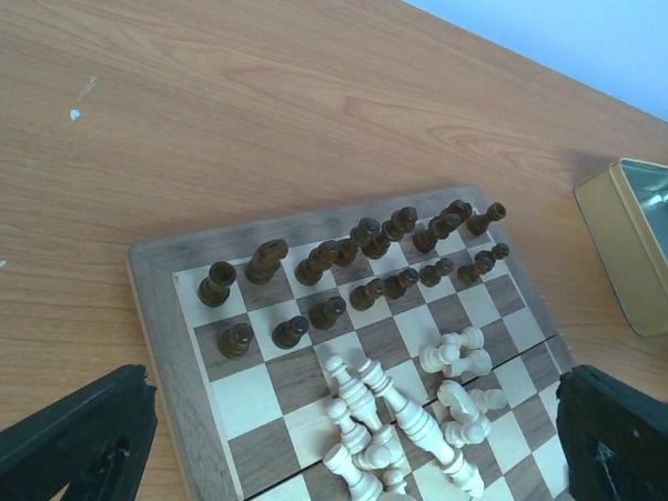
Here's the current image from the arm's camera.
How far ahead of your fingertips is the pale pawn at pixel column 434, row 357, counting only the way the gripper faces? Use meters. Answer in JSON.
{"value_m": 0.146}
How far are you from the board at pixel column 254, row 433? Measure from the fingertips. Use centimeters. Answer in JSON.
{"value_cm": 15.1}
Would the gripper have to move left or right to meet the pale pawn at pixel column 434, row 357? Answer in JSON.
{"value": "right"}
